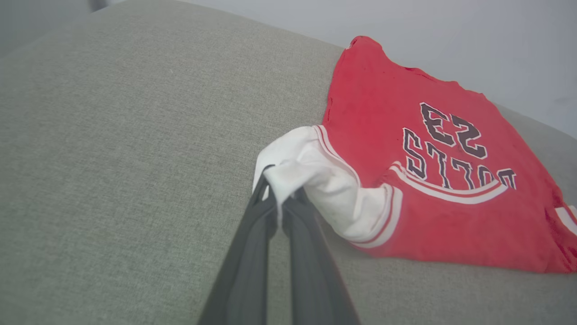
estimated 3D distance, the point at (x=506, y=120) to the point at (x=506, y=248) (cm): 31
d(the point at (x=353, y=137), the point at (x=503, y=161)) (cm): 22
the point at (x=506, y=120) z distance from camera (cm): 38
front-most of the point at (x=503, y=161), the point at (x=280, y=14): point at (x=503, y=161)
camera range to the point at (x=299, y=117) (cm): 24
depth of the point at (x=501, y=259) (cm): 19
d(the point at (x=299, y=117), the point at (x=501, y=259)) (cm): 23
